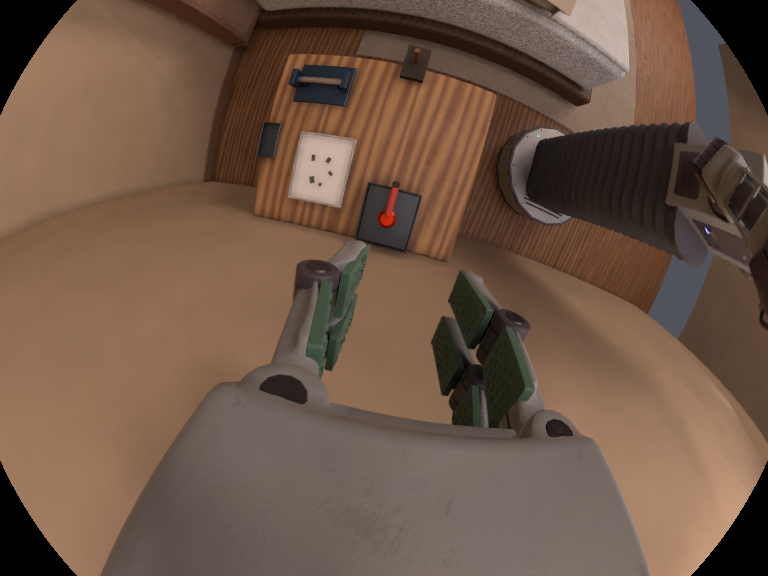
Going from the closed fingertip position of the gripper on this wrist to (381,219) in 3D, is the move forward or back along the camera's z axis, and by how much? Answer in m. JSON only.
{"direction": "forward", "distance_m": 0.563}

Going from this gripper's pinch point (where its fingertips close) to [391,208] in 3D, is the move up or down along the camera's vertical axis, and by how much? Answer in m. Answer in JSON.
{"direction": "up", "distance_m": 0.229}

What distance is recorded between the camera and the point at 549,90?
106.8 centimetres

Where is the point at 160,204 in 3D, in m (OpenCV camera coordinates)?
(-0.909, -0.340, 0.708)

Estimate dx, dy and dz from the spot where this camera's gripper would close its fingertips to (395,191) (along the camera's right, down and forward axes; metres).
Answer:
(0.021, -0.272, 0.522)

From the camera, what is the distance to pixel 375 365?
301 mm

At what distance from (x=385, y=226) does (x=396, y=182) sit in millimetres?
129

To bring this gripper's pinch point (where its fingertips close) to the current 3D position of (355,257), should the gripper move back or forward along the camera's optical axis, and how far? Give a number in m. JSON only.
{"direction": "back", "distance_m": 0.021}

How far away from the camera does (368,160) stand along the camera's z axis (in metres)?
0.699

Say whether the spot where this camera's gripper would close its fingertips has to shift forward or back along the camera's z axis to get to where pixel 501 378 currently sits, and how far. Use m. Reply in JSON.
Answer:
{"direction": "back", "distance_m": 0.058}

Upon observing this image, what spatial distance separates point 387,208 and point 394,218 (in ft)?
0.120

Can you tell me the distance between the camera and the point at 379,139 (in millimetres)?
671

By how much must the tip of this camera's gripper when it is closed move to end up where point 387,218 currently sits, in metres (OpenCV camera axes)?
(0.000, -0.206, 0.561)

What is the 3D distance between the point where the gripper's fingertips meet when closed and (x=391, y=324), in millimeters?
273

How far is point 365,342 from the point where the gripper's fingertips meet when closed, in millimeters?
222

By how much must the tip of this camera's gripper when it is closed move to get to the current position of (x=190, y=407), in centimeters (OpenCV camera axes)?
(-18.8, 9.8, 3.9)

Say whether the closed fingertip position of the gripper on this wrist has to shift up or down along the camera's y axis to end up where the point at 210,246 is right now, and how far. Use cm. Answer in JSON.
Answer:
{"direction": "up", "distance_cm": 10.7}

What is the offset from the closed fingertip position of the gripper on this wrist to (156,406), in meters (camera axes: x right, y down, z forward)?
(-0.220, 0.097, 0.021)

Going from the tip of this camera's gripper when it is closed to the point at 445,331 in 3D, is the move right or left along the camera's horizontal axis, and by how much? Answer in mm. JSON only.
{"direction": "right", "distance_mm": 24}
